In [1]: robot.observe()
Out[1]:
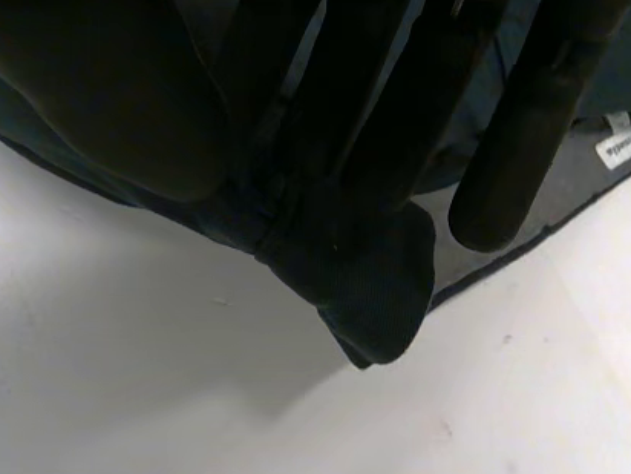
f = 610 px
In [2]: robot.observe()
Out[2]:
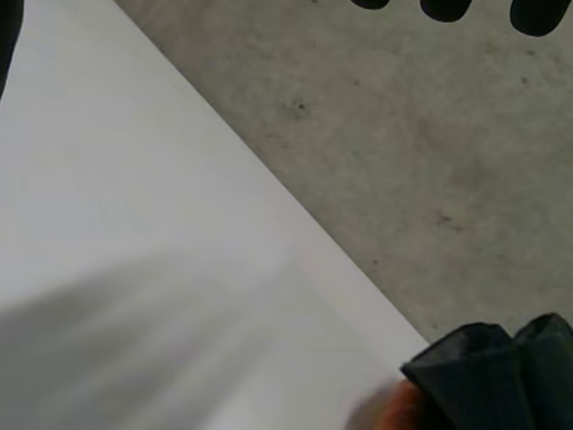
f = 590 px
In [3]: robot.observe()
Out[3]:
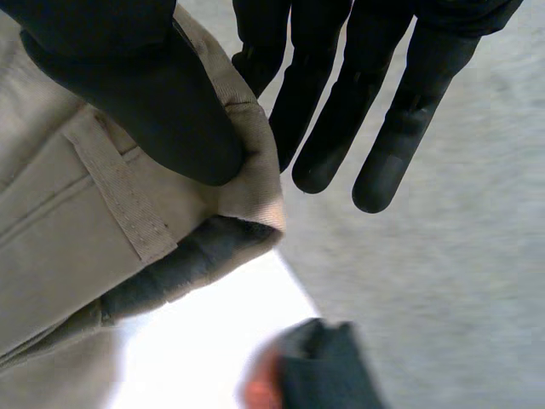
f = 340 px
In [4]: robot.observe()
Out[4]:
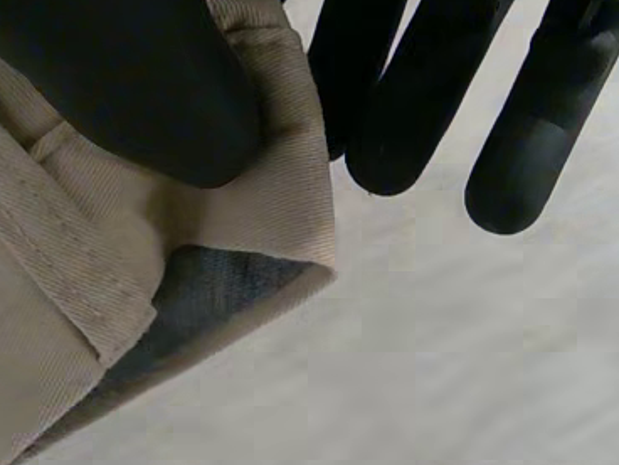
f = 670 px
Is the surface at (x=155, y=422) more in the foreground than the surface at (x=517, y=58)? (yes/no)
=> Yes.
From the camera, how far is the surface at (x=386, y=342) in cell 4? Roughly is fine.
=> It's about 51 cm away.
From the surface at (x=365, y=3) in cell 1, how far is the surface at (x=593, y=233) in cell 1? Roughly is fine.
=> It comes to 25 cm.
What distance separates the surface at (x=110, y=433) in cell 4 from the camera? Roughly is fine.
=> It's 47 cm away.
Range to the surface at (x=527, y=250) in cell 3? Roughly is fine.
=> Close to 65 cm.
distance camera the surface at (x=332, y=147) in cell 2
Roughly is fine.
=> 67 cm, roughly.
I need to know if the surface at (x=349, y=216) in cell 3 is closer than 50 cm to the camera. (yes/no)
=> No.
